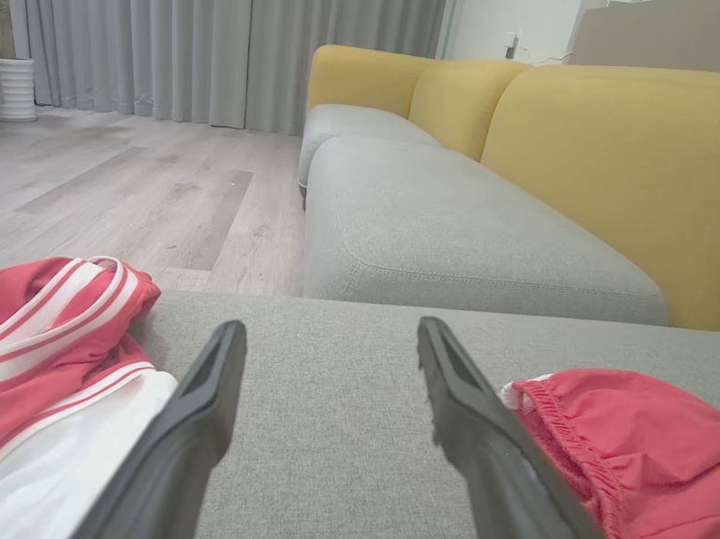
The 3D distance between the surface at (x=611, y=81) and the surface at (x=63, y=495) comes to 127 cm.
From the viewpoint of this photo, the surface at (x=542, y=297) is 68 cm away.
The surface at (x=611, y=81) and the surface at (x=122, y=159) differ in depth, and the closer of them is the surface at (x=611, y=81).
The surface at (x=63, y=495) lies at roughly 18 cm from the camera.
Between the surface at (x=101, y=43) and the surface at (x=674, y=147), the greater distance from the camera belongs to the surface at (x=101, y=43).
A straight line from the surface at (x=122, y=159) to the surface at (x=206, y=413) would be 253 cm long.
The surface at (x=206, y=413) appears at a camera distance of 8 cm.
